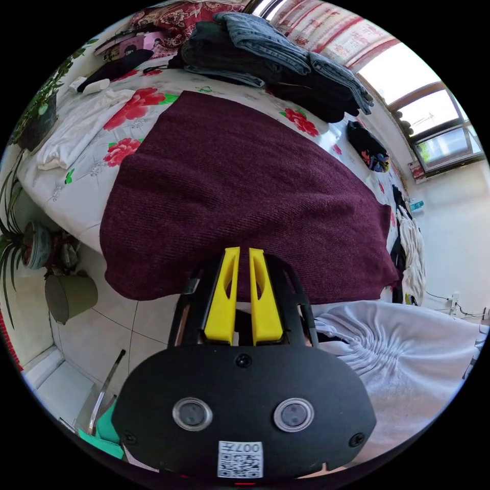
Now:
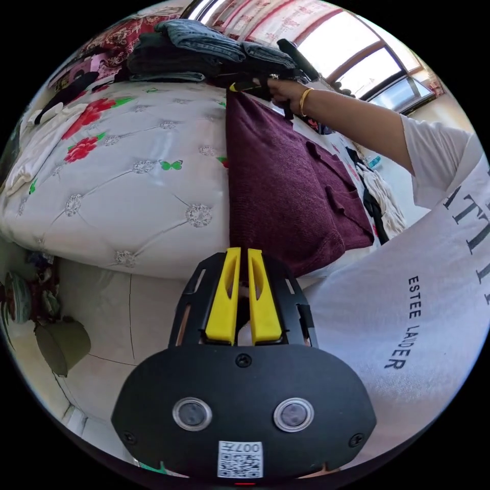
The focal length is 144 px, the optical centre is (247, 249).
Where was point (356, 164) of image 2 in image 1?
[398, 206]
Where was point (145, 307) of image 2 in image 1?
hidden
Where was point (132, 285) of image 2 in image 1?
hidden
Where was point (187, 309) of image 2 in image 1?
on the gripper
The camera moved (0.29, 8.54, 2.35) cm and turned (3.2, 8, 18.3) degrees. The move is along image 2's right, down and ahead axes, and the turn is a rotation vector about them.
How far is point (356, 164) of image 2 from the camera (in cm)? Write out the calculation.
Match in image 1: (398, 206)
Lens distortion: too large to triangulate
Estimated depth ≈ 90.6 cm
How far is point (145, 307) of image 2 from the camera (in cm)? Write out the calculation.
Match in image 1: hidden, so can't triangulate
Estimated depth ≈ 81.9 cm
